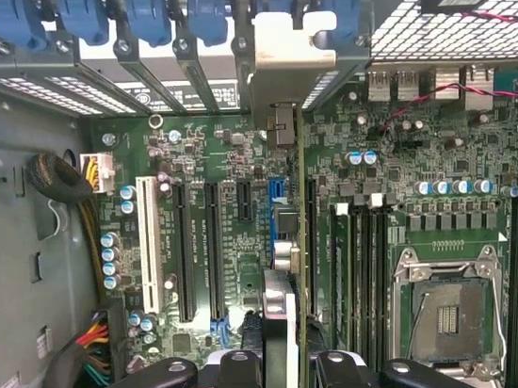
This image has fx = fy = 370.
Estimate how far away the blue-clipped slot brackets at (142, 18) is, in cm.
11.1
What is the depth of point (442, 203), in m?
0.246
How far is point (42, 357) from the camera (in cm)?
18.4
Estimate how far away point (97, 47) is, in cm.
12.6
